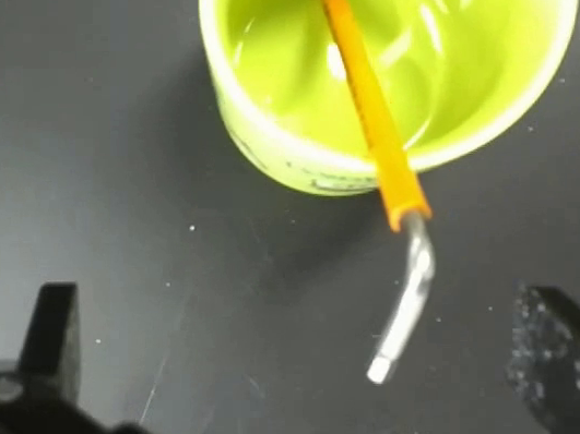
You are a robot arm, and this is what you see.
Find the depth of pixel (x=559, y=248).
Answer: The camera is 0.295 metres from pixel (x=559, y=248).
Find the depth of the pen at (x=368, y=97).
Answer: The camera is 0.201 metres from the pen at (x=368, y=97).
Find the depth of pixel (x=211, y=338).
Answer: The camera is 0.285 metres from pixel (x=211, y=338).
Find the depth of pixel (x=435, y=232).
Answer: The camera is 0.293 metres from pixel (x=435, y=232).
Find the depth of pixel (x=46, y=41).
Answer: The camera is 0.285 metres from pixel (x=46, y=41).
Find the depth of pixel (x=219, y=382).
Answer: The camera is 0.285 metres from pixel (x=219, y=382).
